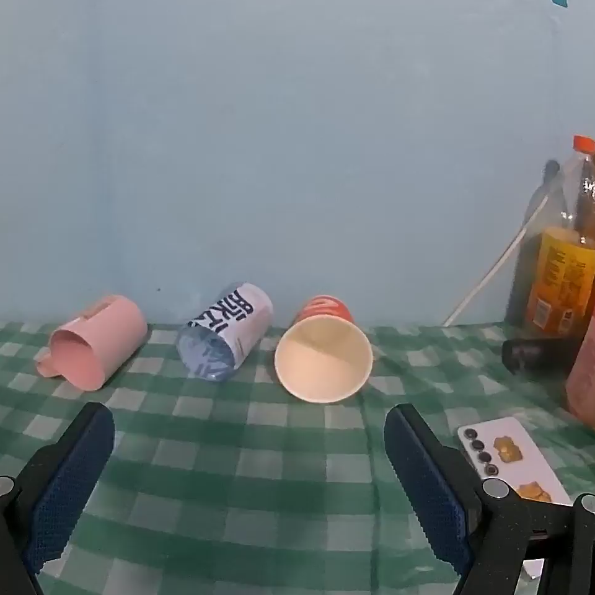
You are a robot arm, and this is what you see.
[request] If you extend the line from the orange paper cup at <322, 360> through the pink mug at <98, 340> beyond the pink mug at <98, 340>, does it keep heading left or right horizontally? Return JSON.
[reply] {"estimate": "left"}
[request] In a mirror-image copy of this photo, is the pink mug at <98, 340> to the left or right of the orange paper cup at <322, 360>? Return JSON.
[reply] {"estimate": "right"}
